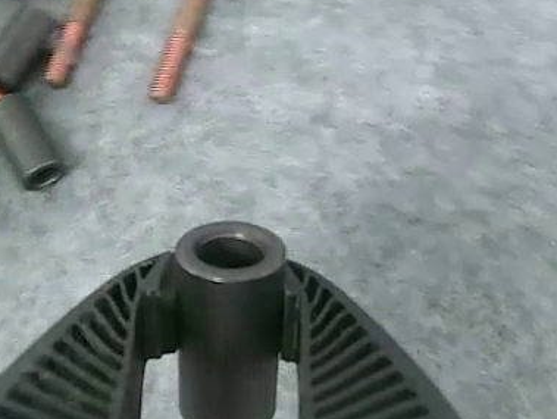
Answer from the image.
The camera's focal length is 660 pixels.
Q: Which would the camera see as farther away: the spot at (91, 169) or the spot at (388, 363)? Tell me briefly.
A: The spot at (91, 169), I'd say.
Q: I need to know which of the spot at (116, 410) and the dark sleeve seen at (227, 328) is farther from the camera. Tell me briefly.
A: Probably the dark sleeve seen at (227, 328).
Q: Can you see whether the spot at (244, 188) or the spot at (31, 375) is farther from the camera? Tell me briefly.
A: Looks like the spot at (244, 188).
